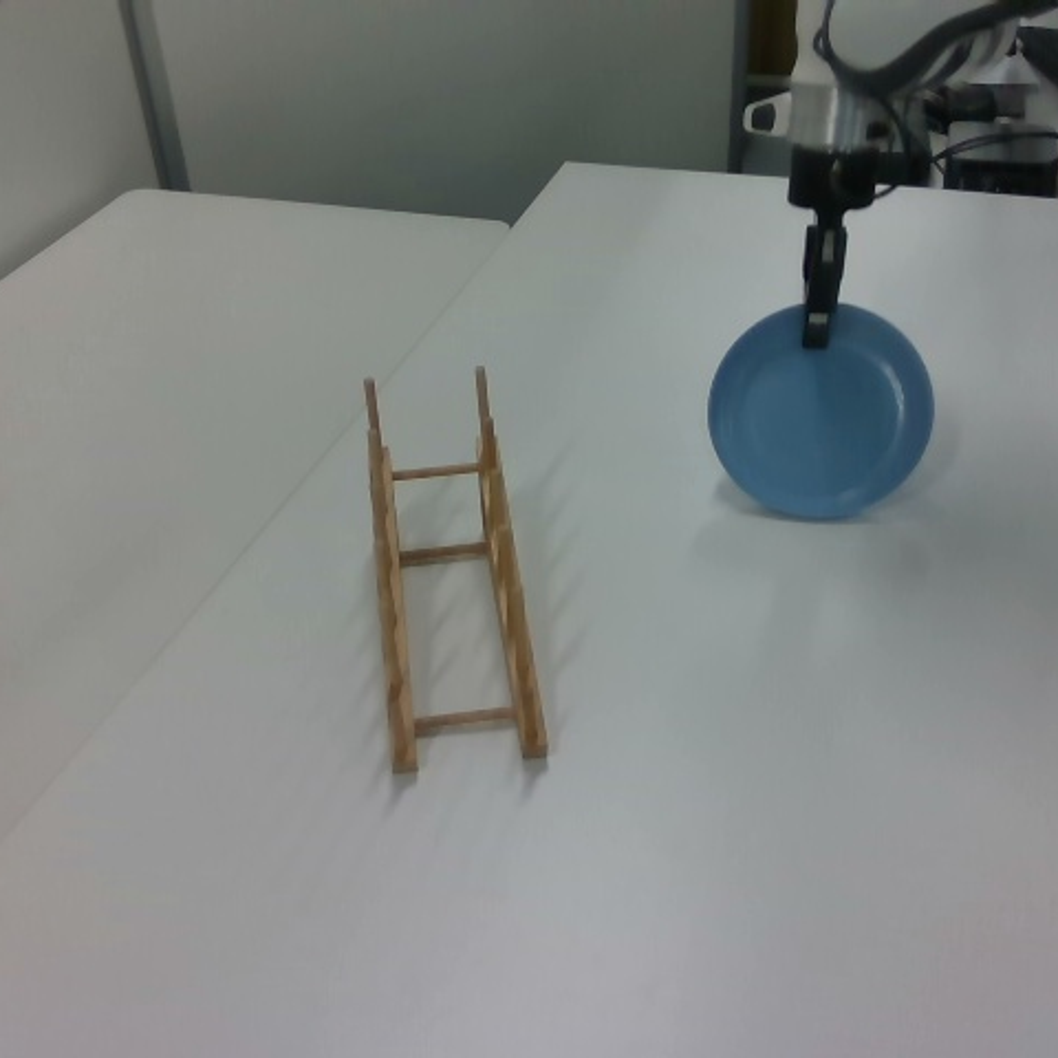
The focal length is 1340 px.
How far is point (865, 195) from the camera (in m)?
1.167
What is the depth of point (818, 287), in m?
1.184
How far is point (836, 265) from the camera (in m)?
1.159
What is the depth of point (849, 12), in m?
0.999
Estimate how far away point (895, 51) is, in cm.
98.9
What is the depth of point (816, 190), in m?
1.165
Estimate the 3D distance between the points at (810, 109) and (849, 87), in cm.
10.2
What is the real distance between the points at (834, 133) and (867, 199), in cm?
7.0
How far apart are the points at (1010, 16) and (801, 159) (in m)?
0.247
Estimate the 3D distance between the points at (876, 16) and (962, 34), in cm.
6.3
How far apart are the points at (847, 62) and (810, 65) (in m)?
0.124
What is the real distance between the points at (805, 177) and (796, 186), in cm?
1.3
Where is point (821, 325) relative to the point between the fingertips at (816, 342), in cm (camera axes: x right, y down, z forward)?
-0.2, -1.3, -2.6
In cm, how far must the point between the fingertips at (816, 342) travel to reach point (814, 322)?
3.0
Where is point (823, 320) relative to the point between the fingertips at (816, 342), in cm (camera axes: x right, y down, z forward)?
-0.1, -1.6, -2.8
